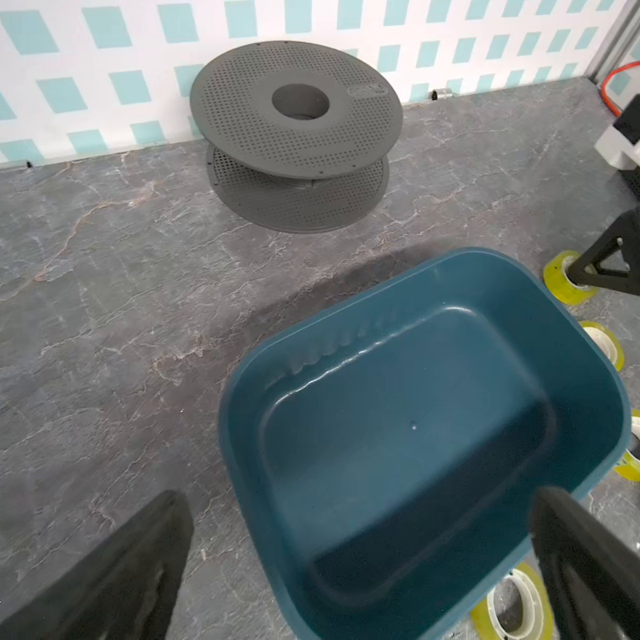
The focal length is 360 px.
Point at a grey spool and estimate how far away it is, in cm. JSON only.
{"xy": [288, 205], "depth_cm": 36.2}
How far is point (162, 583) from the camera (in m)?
0.085
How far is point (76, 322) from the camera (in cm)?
28.0
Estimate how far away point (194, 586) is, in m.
0.212
